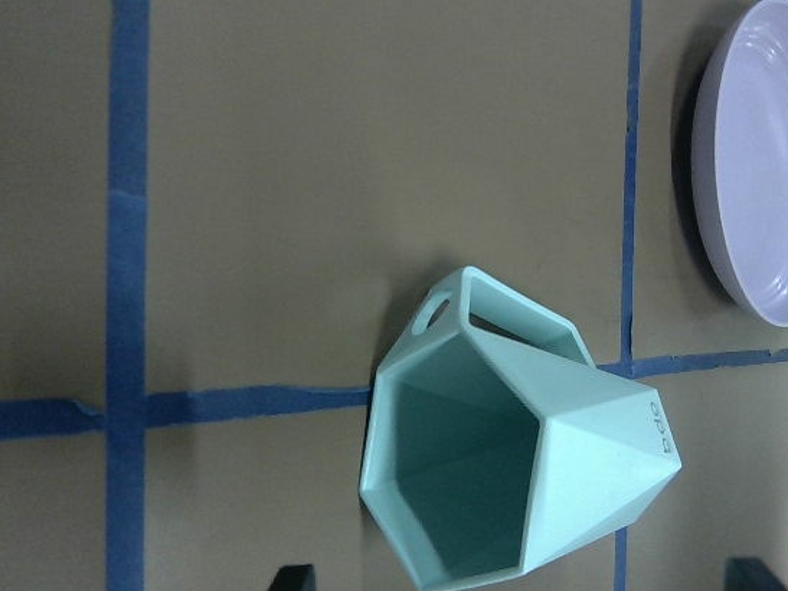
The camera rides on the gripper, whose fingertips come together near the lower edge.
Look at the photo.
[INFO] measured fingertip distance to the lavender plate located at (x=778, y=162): 394 mm.
